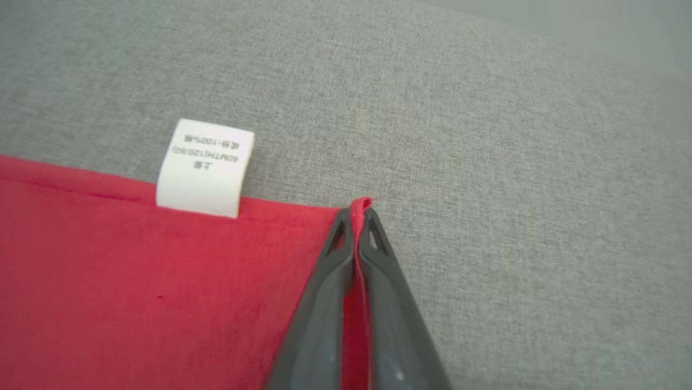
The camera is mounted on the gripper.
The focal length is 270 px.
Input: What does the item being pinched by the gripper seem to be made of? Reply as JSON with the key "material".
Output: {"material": "fabric"}
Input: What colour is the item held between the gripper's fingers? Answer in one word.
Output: Red
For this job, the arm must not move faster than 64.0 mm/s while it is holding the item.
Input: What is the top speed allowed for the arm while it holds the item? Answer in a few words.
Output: 64.0 mm/s
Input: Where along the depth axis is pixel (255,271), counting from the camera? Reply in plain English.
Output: I'd estimate 0.091 meters.
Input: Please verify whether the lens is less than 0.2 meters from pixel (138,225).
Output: Yes
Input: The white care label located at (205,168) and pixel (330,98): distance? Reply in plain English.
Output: Close to 0.067 meters.
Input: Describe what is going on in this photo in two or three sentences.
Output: A dark two-fingered gripper is pinching the corner of a red cloth item. A small white tag with printed text sticks out from the cloth's edge. Behind it is a grey surface with a woven look.
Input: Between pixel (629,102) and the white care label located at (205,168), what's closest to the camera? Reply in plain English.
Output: Should be the white care label located at (205,168).
